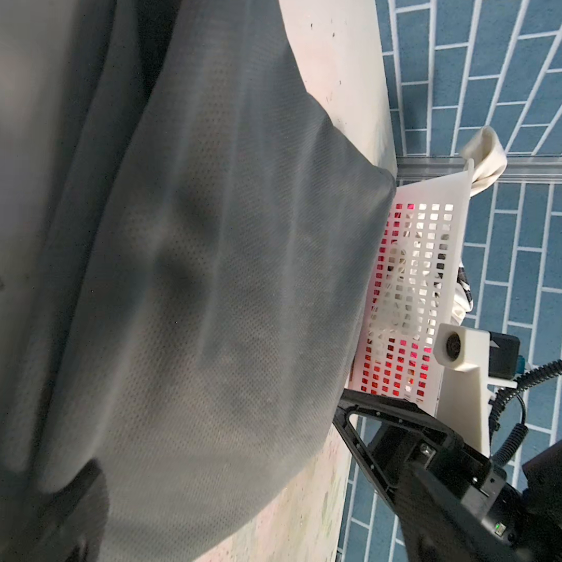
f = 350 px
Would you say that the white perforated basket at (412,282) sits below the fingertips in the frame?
no
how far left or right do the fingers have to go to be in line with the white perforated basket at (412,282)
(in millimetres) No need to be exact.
right by 211
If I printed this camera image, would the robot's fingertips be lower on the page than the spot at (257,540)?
no
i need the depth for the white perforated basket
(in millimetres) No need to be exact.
439
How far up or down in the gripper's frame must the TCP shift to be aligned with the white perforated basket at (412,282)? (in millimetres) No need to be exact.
down by 113
